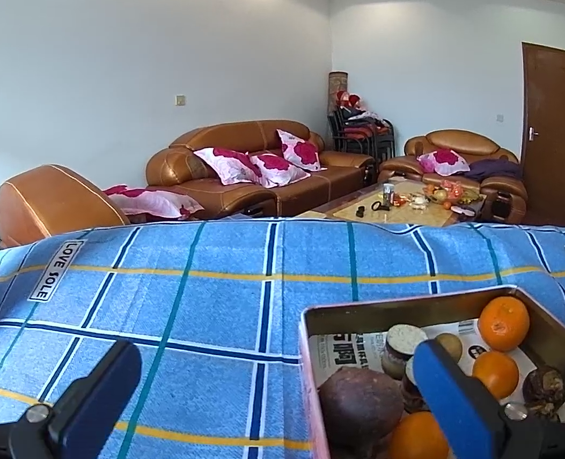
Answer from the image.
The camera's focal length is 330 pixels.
Need to know the nearer one: the big dark round fruit seen at [359, 402] or pixel [76, 290]. big dark round fruit seen at [359, 402]
Tell me how far it is between the blue checked cloth seen at [198, 310] and the big dark round fruit seen at [359, 402]. [cm] Digits only. 17.1
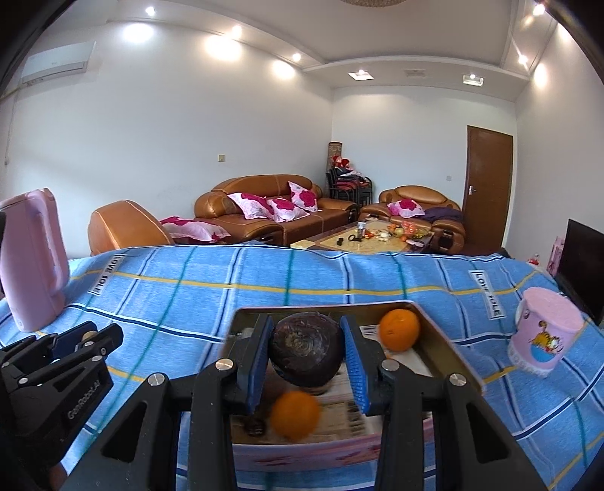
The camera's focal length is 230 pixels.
Need to know the nearer one: pixel [354, 149] or the dark purple-brown round fruit seen at [306, 349]. dark purple-brown round fruit seen at [306, 349]
Tell me how far it is between the dark purple-brown round fruit seen at [306, 349] and pixel [243, 101]. [cm] Digits only. 316.5
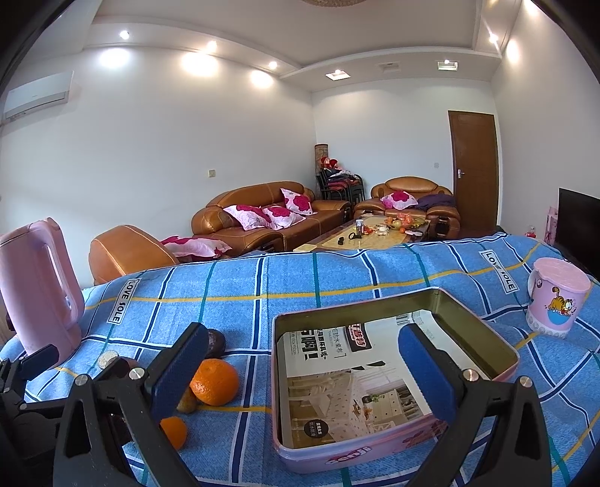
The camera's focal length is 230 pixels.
Need to know the nearer one: pixel [231, 393] or pixel [411, 132]. pixel [231, 393]
Tell me how far it is between pixel [306, 256] and the orange seen at [214, 381]. [cm] Digits only. 21.8
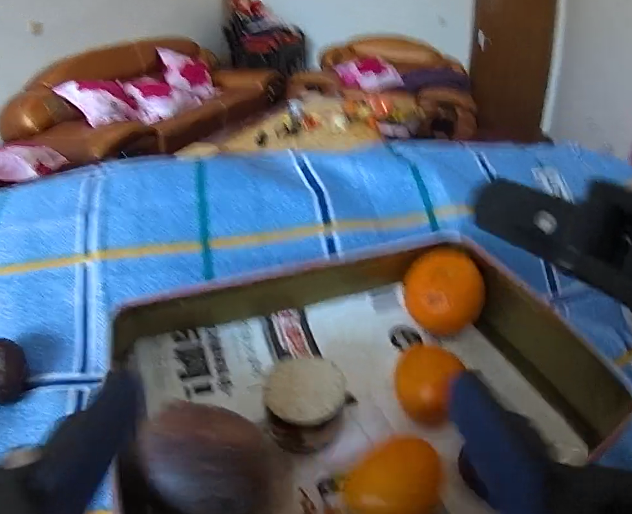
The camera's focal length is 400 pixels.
Need to know the nearer one: the tin tray seen at [549, 319] or the table seen at [174, 222]. tin tray
Tell me how far it is between the tin tray seen at [549, 319] and the table seen at [174, 222]. [cm] Digits only. 22.3
